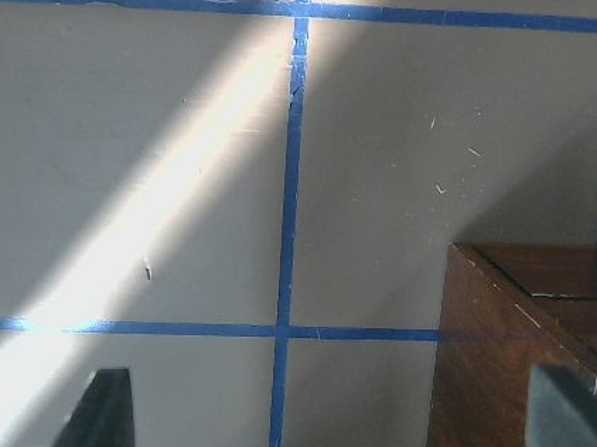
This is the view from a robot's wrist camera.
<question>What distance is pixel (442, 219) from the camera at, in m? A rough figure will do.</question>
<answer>Roughly 0.49 meters.</answer>
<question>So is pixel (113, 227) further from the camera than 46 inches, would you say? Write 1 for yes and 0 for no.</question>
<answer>0</answer>
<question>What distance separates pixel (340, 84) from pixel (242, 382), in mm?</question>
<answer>Roughly 238 millimeters.</answer>
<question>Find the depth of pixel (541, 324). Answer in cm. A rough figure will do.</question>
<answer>Roughly 35 centimeters.</answer>
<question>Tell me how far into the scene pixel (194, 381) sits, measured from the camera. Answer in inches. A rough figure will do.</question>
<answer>Roughly 20 inches.</answer>
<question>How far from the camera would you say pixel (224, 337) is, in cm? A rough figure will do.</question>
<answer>Roughly 50 centimeters.</answer>
